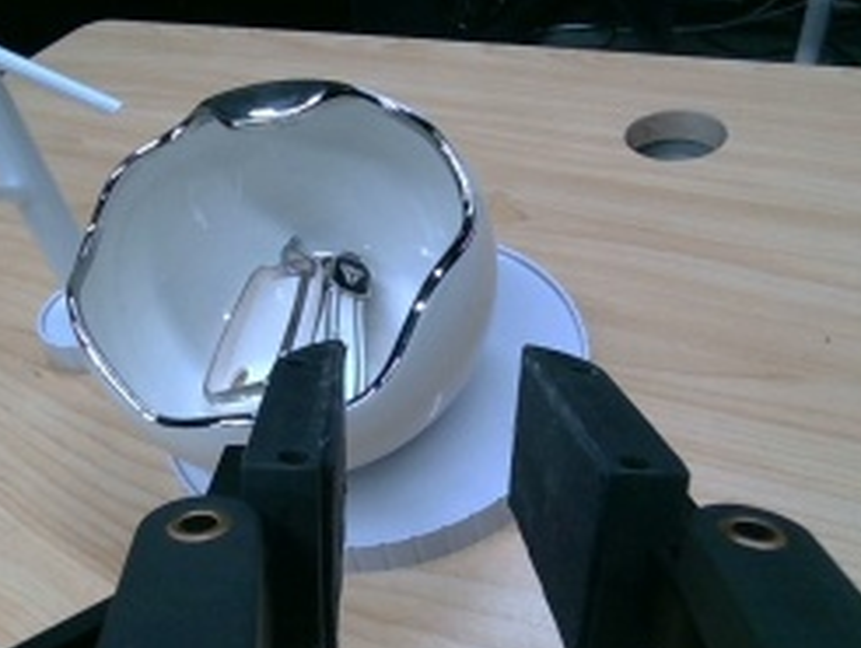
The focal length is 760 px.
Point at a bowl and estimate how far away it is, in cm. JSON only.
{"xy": [292, 232], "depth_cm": 30.9}
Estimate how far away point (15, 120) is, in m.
0.293
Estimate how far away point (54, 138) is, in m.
0.532
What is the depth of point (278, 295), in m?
0.290
